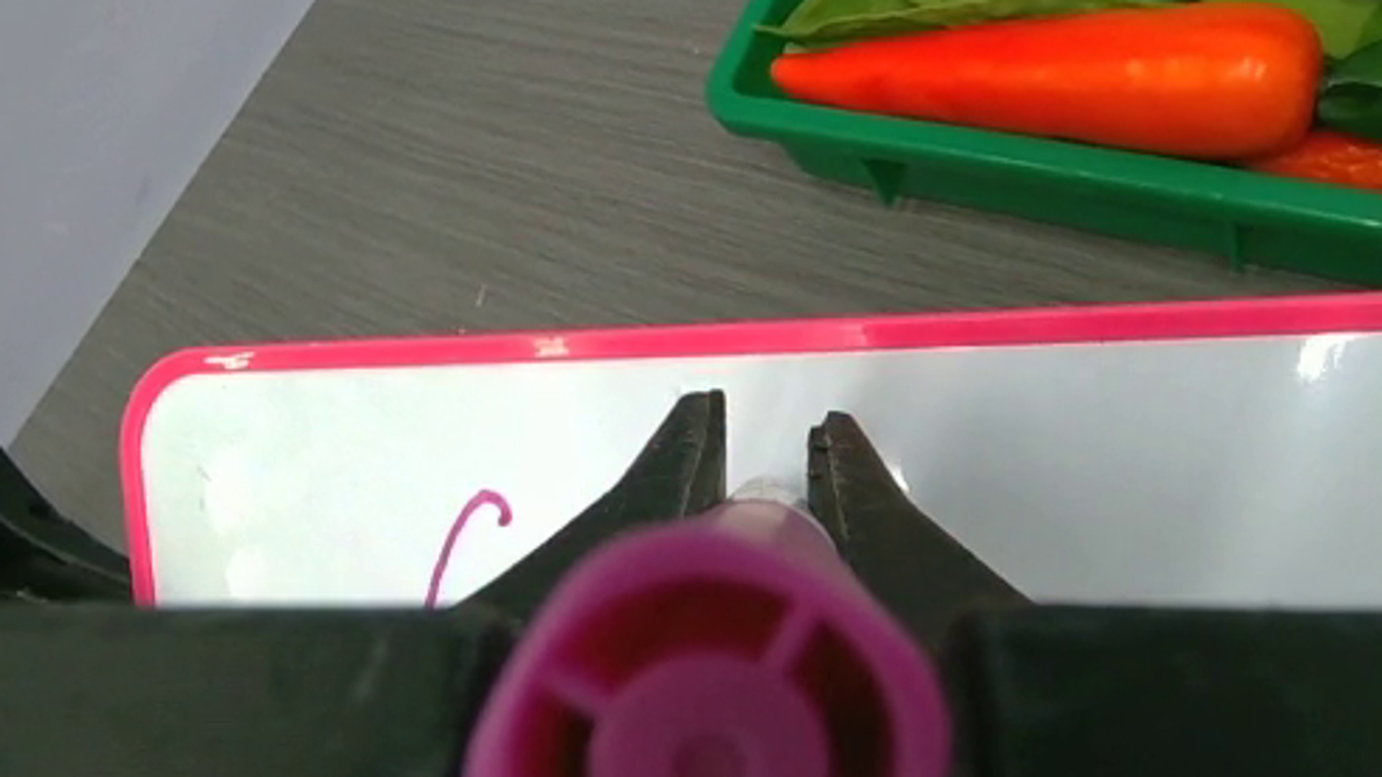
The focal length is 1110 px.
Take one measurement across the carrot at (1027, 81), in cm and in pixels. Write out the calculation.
Physical size: about 17.0 cm
Edges: (775, 81), (1315, 81)
Apparent size = 1315 - 775 = 540 px
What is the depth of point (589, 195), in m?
0.48
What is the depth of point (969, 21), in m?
0.35
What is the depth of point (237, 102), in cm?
67.7
